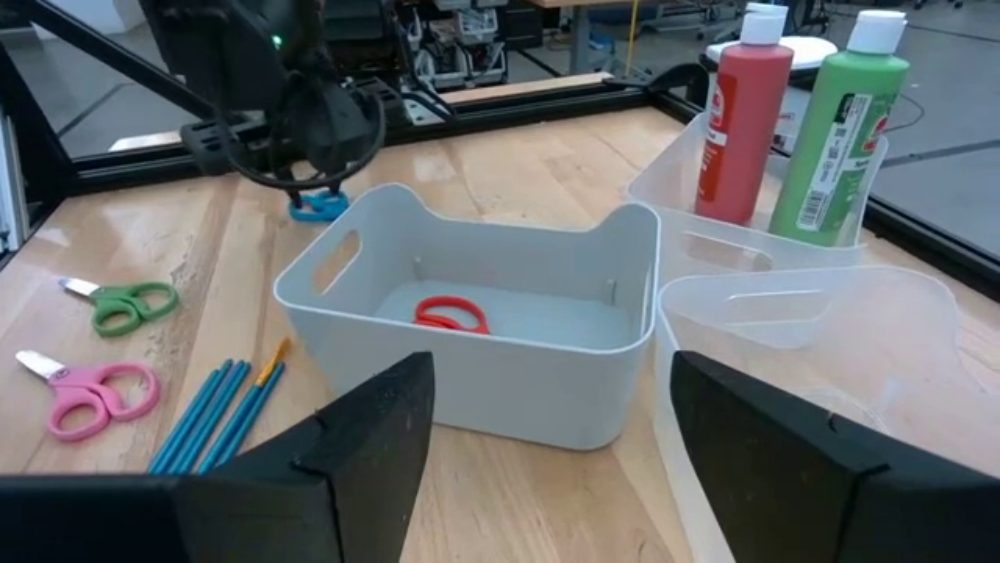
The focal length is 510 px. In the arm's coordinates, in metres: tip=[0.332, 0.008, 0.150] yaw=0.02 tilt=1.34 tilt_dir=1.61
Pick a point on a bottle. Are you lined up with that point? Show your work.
Bottle: at (863, 75)
Going straight down, the gripper lands: below the image
Error right in the image ≈ 0.217 m
Error up in the image ≈ 0.260 m
Image right, in the arm's axes = (cos(yaw), sin(yaw)) = (cos(0.02), sin(0.02)) = (1.000, 0.020)
Image up, in the arm's axes = (-sin(yaw), cos(yaw)) = (-0.020, 1.000)
Move = error right * image right + error up * image up = 0.217 * (1.000, 0.020) + 0.260 * (-0.020, 1.000) = (0.212, 0.264) m
Target = tip + move = (0.332, 0.008) + (0.212, 0.264) = (0.544, 0.272) m
Length of the move = sqrt(0.212^2 + 0.264^2) = 0.339 m
Lined up (within 0.02 m)? 0.339 >= 0.02, so no
